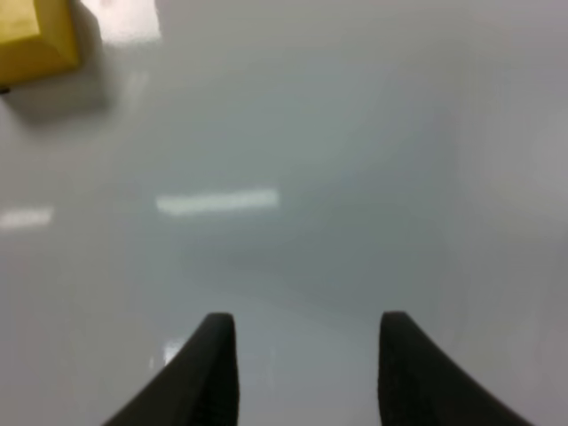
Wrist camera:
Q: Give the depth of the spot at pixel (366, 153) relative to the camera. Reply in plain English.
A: Roughly 255 mm from the viewpoint.
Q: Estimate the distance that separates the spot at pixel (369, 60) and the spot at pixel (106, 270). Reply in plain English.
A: Estimated: 159 mm.
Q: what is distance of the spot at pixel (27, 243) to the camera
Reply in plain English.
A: Close to 252 mm.
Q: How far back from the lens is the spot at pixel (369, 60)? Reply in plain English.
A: The spot at pixel (369, 60) sits about 255 mm away.
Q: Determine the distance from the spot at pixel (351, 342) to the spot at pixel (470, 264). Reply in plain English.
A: About 67 mm apart.
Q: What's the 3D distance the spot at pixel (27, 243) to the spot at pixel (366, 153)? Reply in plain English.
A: It's about 165 mm.
